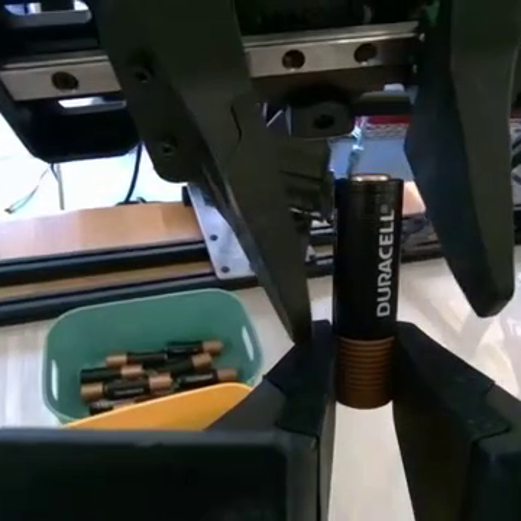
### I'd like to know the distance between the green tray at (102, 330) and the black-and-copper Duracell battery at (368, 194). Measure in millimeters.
357 millimeters

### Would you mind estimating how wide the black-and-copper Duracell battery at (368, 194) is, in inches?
I'd put it at 0.5 inches.

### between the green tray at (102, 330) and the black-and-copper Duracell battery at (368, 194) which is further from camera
Probably the green tray.

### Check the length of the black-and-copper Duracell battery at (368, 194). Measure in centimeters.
My estimate is 4.6 centimeters.

